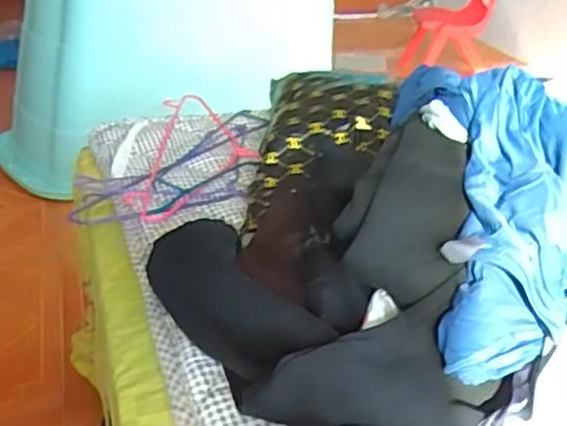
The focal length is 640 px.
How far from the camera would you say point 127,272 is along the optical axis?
0.752 m

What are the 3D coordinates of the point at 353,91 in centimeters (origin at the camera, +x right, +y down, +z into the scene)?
(9.5, -16.3, 87.1)

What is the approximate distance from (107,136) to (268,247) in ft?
1.466

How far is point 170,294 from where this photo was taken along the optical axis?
67.9 centimetres

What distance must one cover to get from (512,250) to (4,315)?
1055 mm

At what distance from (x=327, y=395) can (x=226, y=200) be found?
0.435 meters

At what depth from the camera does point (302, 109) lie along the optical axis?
87.5cm

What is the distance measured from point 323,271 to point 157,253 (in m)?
0.228

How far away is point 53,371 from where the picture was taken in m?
1.138

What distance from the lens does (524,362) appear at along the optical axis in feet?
1.561

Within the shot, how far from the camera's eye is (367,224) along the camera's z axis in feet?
1.746

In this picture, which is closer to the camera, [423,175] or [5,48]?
[423,175]

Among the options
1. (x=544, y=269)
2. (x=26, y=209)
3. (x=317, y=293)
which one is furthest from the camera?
(x=26, y=209)

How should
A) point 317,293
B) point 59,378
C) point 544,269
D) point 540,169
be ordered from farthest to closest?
point 59,378 → point 317,293 → point 540,169 → point 544,269

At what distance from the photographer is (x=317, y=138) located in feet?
2.681

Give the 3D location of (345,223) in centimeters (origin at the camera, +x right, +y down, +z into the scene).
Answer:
(5.2, 0.9, 54.9)

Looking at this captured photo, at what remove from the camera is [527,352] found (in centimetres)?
47.4

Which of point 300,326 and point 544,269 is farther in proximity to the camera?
point 300,326

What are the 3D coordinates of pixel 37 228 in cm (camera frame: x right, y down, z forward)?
(-59.2, 3.7, 154.8)

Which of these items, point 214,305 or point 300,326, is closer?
point 300,326

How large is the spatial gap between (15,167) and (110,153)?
819 millimetres

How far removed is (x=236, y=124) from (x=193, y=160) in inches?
5.31

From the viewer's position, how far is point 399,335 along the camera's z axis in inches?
20.65
